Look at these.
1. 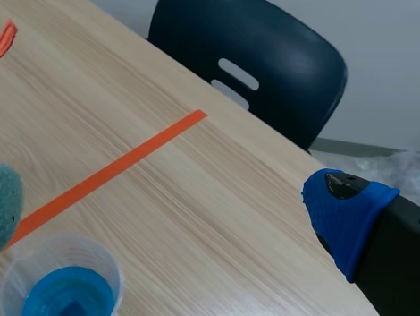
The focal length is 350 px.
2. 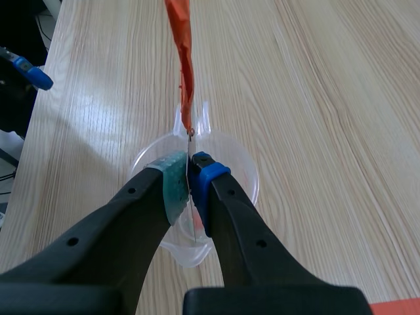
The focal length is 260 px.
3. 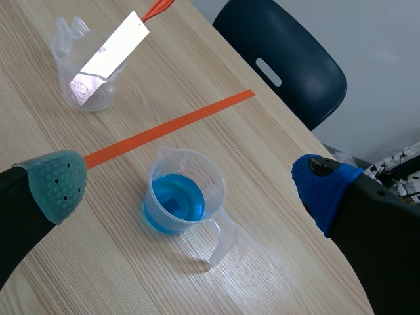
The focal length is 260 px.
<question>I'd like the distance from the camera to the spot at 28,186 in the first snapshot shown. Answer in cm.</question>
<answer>Around 41.8cm.</answer>
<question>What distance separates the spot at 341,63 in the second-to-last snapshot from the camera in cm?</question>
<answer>36.6cm or so.</answer>
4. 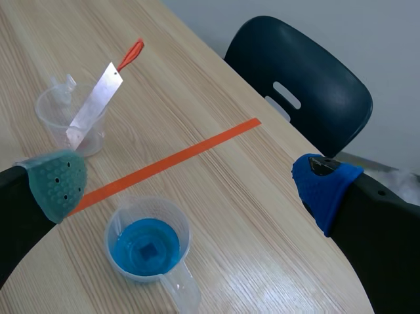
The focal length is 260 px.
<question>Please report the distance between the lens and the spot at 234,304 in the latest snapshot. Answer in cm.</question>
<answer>It's roughly 34.2cm from the lens.</answer>
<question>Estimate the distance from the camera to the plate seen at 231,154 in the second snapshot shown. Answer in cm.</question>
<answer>It's about 29.7cm away.</answer>
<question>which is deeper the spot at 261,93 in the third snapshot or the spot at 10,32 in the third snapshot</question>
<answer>The more distant is the spot at 261,93 in the third snapshot.</answer>
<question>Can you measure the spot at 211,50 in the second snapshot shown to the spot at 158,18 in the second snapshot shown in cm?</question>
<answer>I get 13.1cm.</answer>
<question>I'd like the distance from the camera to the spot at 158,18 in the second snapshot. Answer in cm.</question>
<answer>Depth: 44.6cm.</answer>
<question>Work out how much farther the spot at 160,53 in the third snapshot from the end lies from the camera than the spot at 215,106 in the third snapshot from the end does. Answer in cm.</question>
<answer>by 6.1cm</answer>
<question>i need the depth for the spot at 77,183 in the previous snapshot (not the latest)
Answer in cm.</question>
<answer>It's about 9.9cm away.</answer>
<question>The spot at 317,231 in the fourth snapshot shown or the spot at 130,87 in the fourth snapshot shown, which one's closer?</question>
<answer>The spot at 317,231 in the fourth snapshot shown is nearer.</answer>
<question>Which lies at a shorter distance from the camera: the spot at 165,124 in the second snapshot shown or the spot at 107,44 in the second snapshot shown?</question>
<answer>The spot at 165,124 in the second snapshot shown.</answer>
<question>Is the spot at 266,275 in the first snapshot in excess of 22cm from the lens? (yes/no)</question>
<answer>Yes.</answer>
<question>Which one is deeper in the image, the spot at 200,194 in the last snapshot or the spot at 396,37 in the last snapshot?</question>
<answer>the spot at 396,37 in the last snapshot</answer>
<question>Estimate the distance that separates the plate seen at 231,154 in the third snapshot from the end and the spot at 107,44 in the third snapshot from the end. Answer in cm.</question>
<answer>I get 29.1cm.</answer>
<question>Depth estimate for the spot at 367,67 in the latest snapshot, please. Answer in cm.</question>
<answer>Somewhere near 111.6cm.</answer>
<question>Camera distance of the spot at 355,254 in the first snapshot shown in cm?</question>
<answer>I'd estimate 9.3cm.</answer>
